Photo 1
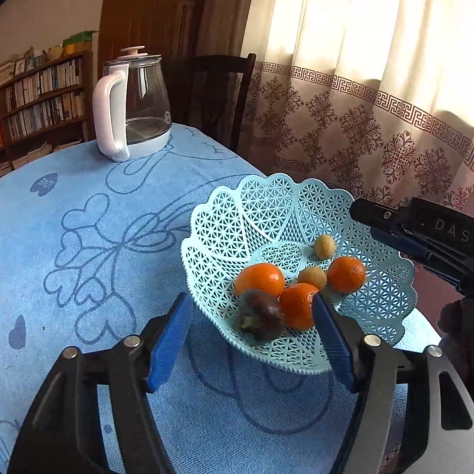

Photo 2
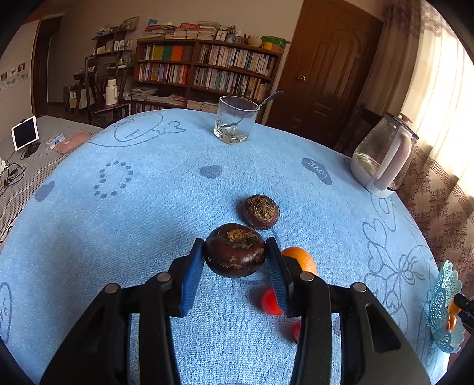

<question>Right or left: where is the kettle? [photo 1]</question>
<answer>left</answer>
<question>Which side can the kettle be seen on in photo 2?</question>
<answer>left</answer>
